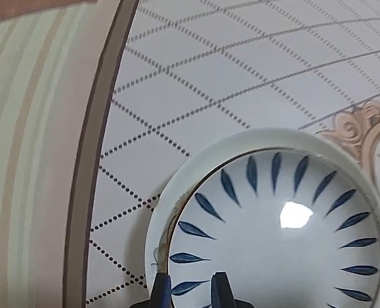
Which one is deeper in the image, pixel (69, 168) or the blue-leaf plate near (273, 257)?
Answer:
pixel (69, 168)
From this vantage point, how far off is the larger white plate near (273, 138)? Round it.
Answer:
20 cm
What's farther from the viewpoint: pixel (366, 129) or pixel (329, 185)?
Answer:
pixel (366, 129)
